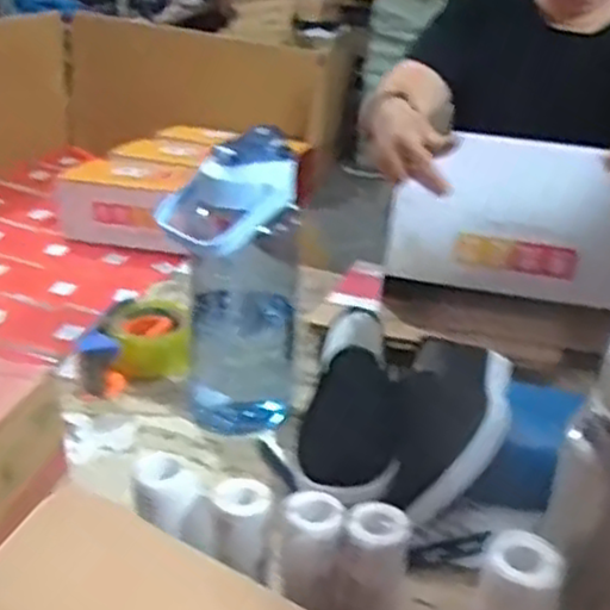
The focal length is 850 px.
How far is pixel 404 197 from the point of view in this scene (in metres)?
1.049

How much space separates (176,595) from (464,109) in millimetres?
1243

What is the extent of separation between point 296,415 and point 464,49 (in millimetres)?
863

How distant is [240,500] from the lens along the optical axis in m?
0.621

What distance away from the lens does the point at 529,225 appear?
1034 mm

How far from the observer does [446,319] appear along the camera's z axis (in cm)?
107.0

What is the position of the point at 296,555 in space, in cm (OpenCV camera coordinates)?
(-0.6, 18.0, 60.0)

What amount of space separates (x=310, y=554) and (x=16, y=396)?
28.8 centimetres

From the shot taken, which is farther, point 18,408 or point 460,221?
point 460,221

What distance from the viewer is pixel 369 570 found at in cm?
58.6

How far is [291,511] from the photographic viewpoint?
61.1 cm

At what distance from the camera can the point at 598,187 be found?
3.294 feet

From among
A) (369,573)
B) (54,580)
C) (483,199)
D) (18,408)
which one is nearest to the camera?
(54,580)

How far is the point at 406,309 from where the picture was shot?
1.083 m

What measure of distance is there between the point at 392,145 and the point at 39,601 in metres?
0.772

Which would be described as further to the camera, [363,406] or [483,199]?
[483,199]

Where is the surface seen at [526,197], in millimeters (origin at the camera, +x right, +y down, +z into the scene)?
(264, -128, 1027)

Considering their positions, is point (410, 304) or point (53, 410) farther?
point (410, 304)

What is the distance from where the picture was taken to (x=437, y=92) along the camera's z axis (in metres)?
1.375

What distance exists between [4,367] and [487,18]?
1.076 metres

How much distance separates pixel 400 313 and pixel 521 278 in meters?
0.155

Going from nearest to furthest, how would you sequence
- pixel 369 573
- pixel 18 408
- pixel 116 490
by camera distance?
pixel 369 573, pixel 18 408, pixel 116 490

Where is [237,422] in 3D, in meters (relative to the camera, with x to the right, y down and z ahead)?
(-0.071, 0.125, 0.892)
